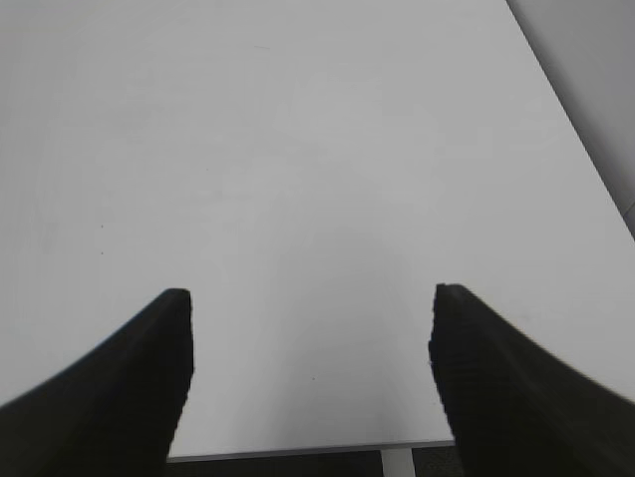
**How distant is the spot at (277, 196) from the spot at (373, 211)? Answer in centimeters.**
8.7 cm

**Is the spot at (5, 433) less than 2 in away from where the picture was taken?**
no

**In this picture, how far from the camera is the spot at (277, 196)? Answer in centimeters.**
44.2 cm

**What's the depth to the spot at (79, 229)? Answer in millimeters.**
419 mm

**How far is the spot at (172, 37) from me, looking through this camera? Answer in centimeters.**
57.0 cm

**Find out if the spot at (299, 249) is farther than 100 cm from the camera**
no

